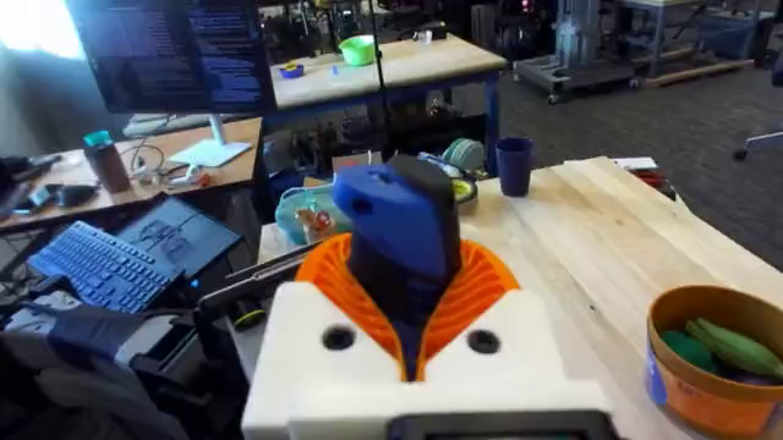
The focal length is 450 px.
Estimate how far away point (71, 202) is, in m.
1.41
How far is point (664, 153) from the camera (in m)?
2.75
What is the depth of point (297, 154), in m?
2.80
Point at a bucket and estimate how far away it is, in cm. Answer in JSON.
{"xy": [357, 48], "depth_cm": 241.9}
